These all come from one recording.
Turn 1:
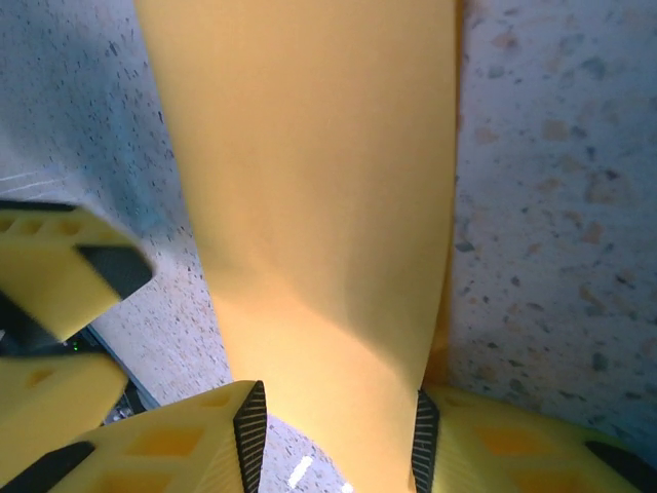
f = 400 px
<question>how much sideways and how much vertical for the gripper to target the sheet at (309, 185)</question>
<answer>0.6cm left; 4.6cm up</answer>
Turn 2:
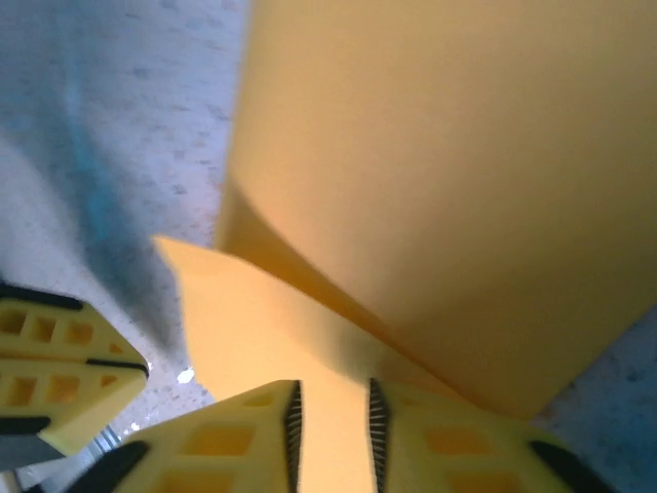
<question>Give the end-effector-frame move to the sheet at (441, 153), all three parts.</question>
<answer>1.9cm right; 5.6cm up; 0.5cm forward</answer>
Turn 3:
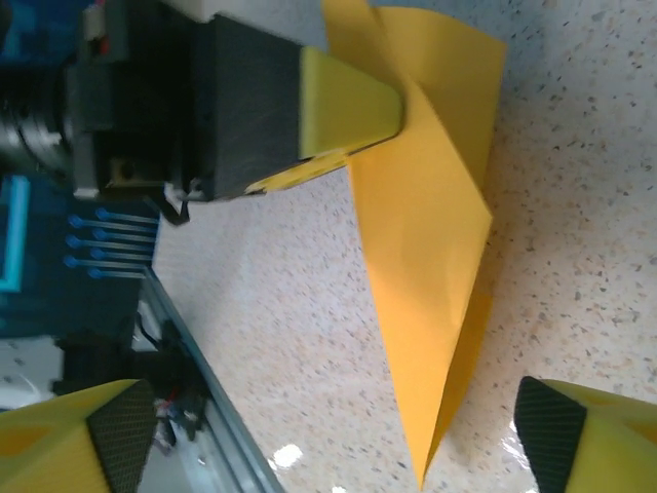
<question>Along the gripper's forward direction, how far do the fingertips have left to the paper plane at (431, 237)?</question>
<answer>6.4cm</answer>
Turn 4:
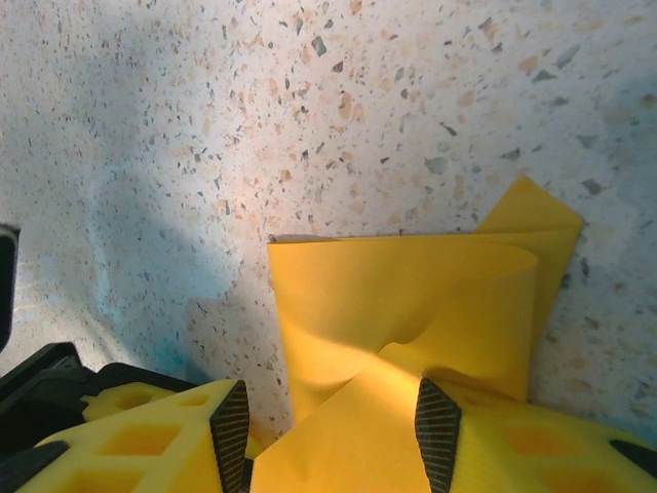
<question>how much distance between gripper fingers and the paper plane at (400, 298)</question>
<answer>2.8cm</answer>
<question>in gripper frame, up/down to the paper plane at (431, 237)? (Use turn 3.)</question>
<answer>1.2cm up</answer>
